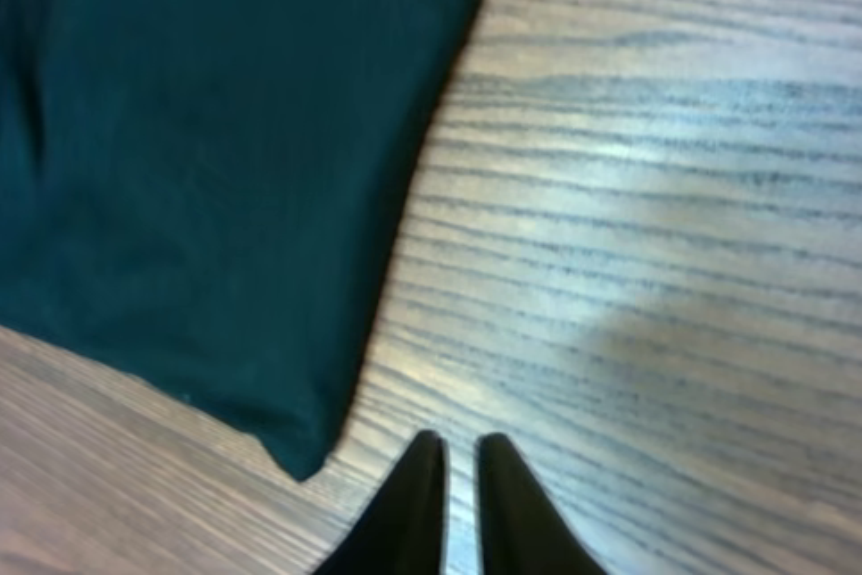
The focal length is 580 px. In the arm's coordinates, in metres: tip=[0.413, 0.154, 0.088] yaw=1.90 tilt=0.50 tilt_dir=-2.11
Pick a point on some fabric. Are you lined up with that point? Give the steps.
Fabric: at (175, 83)
Spot straight below the gripper: (559, 344)
Offset right in the image ~ -0.155 m
Offset up in the image ~ 0.093 m
Image right, in the arm's axes = (cos(yaw), sin(yaw)) = (cos(1.90), sin(1.90)) = (-0.323, 0.946)
Image up, in the arm's axes = (-sin(yaw), cos(yaw)) = (-0.946, -0.323)
Move = offset right * image right + offset up * image up = -0.155 * (-0.323, 0.946) + 0.093 * (-0.946, -0.323) = (-0.038, -0.177) m
New position = tip + move = (0.413, 0.154) + (-0.038, -0.177) = (0.375, -0.023) m
Length of the move = sqrt((-0.038)**2 + (-0.177)**2) = 0.181 m
Lined up (within 0.02 m)? 0.181 >= 0.02, so no
